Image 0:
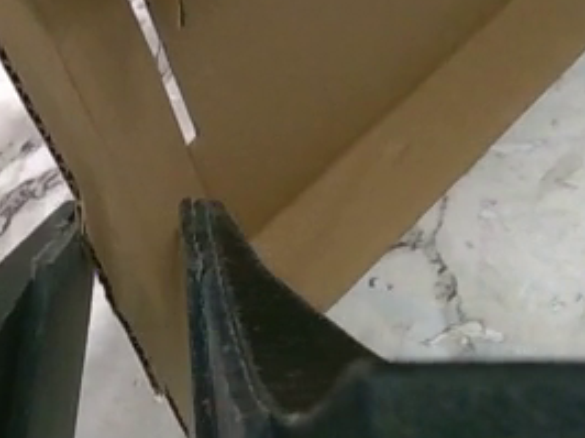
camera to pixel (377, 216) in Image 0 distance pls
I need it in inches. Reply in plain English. The camera is 9.0 inches from pixel (377, 216) in Image 0.
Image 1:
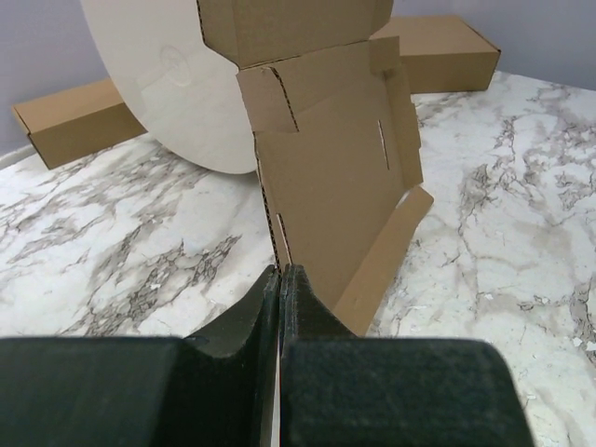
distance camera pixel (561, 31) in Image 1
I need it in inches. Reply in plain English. It's 23.1 inches away.
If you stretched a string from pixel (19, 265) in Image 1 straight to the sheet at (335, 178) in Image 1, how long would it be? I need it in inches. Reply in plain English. My estimate is 12.3 inches.
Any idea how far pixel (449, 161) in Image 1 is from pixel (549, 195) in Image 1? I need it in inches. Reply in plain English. 4.5 inches or so.
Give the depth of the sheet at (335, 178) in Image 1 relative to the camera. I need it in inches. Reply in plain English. Roughly 9.8 inches.
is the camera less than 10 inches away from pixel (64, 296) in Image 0 Yes.
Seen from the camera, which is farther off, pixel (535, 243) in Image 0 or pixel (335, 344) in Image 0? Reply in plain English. Looks like pixel (535, 243) in Image 0.
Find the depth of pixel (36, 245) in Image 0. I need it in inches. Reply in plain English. Estimated at 4.6 inches.
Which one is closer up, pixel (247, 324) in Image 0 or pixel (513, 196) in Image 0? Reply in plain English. The closer one is pixel (247, 324) in Image 0.
